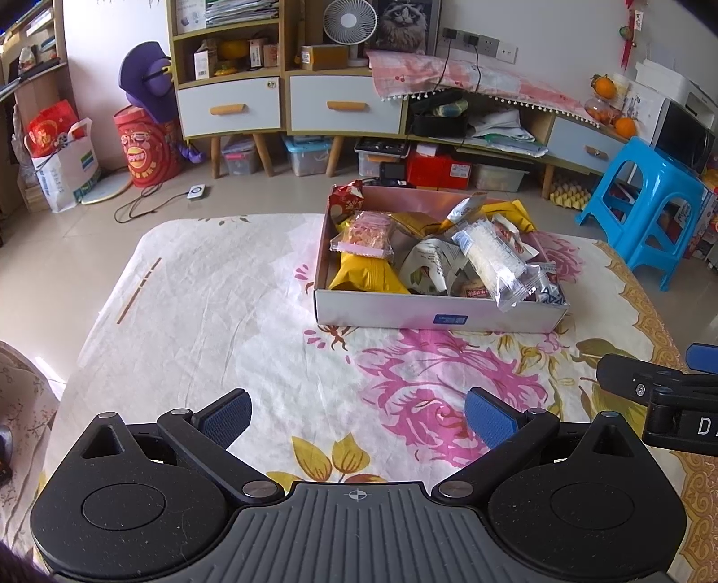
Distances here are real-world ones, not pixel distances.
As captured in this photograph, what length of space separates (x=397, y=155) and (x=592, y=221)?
884 millimetres

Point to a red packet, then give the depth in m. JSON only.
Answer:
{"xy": [343, 197], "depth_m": 0.390}

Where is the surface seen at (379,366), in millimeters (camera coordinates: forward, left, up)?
(296, -18, -49)

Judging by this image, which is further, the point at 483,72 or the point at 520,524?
the point at 483,72

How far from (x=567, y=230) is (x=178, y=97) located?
1.491m

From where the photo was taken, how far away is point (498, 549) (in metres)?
0.042

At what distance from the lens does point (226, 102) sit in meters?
0.890

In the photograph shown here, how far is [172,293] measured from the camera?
341mm

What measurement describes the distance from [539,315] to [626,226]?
3.113 ft

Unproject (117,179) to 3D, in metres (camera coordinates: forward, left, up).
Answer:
(1.184, 1.137, 0.620)

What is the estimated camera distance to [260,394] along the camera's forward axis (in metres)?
0.273

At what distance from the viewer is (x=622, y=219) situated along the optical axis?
110.1 centimetres

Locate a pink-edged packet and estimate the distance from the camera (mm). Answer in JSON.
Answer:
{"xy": [366, 231], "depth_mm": 291}

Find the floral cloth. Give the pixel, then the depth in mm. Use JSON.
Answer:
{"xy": [216, 305], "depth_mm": 333}

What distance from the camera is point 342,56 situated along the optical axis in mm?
847

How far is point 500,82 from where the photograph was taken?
871 millimetres

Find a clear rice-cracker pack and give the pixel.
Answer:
[492, 256]

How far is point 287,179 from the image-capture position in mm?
1161

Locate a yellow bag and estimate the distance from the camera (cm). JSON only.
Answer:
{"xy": [366, 276], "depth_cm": 29.9}

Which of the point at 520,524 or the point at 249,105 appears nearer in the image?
the point at 520,524

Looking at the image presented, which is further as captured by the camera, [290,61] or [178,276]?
[290,61]

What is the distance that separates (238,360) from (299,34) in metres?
1.130

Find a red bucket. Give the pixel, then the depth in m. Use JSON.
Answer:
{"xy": [146, 148], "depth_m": 1.019}
